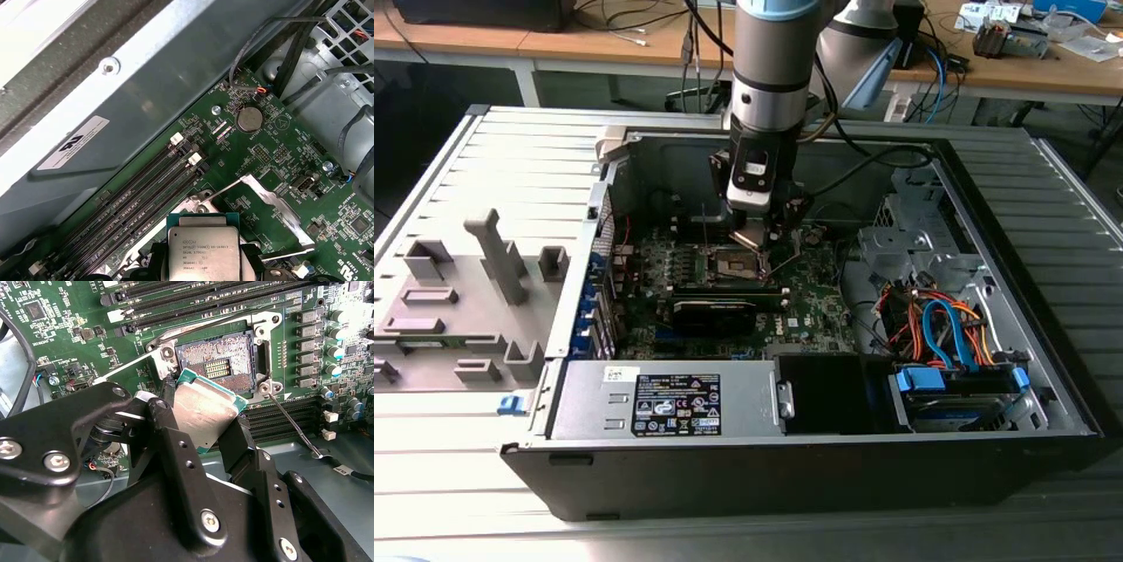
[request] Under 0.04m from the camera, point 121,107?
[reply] nope
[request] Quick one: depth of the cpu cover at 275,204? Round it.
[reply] 0.20m
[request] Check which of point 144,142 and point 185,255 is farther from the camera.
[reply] point 144,142
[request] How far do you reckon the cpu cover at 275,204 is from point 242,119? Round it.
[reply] 0.07m
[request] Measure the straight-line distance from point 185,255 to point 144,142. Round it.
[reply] 0.09m
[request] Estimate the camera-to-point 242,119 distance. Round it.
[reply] 0.20m
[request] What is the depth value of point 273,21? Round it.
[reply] 0.18m
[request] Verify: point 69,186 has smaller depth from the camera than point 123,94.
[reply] nope
